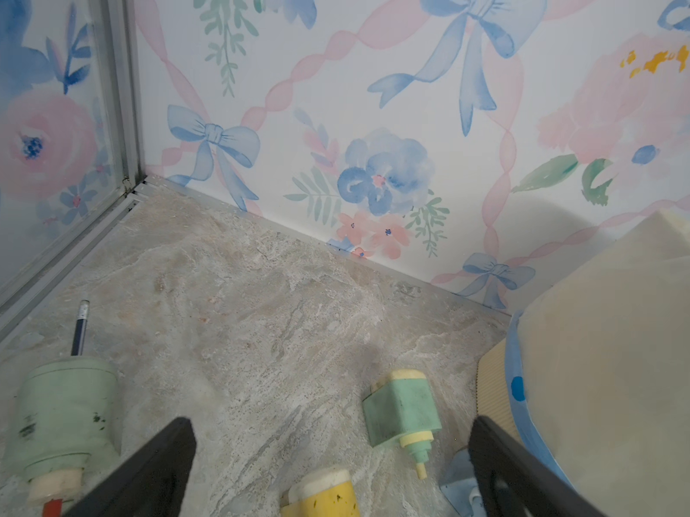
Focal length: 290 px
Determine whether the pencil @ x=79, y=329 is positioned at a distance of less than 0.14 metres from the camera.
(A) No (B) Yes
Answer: (A) No
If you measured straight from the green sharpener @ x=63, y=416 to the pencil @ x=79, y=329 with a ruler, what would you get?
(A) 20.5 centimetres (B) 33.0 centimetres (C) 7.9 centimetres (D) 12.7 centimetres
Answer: (C) 7.9 centimetres
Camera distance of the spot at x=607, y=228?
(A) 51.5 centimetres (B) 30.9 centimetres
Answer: (A) 51.5 centimetres
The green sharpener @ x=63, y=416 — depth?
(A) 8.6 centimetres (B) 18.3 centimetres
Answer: (B) 18.3 centimetres
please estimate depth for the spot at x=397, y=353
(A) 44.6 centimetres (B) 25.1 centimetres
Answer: (A) 44.6 centimetres
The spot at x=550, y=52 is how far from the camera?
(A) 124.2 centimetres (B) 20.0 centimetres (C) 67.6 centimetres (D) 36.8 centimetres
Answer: (D) 36.8 centimetres
